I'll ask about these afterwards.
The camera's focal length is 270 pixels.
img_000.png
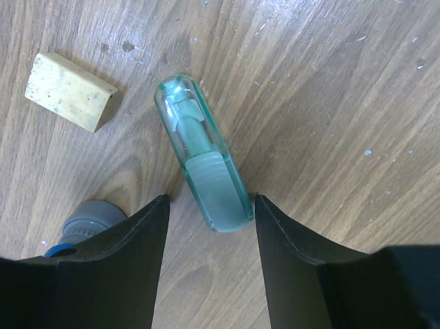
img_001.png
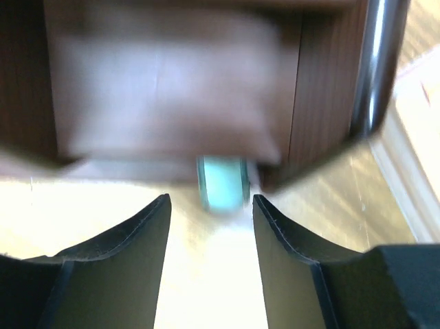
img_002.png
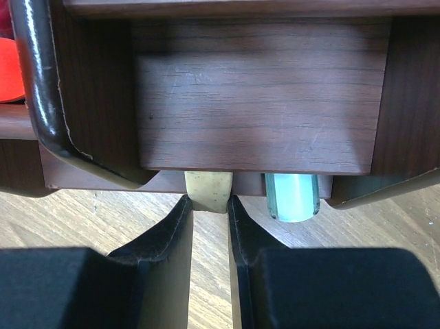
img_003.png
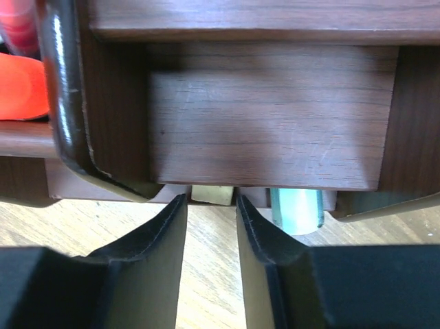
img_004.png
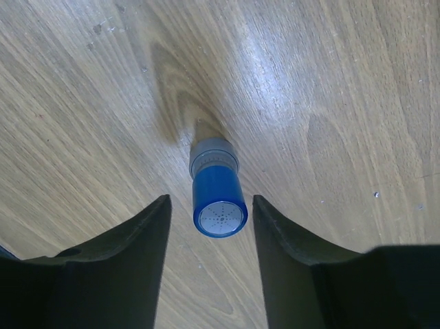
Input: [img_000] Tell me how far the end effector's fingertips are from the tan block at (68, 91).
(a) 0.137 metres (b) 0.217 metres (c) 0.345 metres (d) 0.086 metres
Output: d
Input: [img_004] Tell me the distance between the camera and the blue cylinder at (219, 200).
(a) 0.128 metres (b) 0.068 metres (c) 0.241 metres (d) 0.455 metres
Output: a
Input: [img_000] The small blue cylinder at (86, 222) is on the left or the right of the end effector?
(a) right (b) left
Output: b
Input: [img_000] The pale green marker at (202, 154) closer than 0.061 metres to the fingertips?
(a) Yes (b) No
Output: a
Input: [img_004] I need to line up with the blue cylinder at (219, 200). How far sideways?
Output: Right by 0.005 metres.
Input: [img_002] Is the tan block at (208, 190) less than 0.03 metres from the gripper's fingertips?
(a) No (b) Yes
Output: b
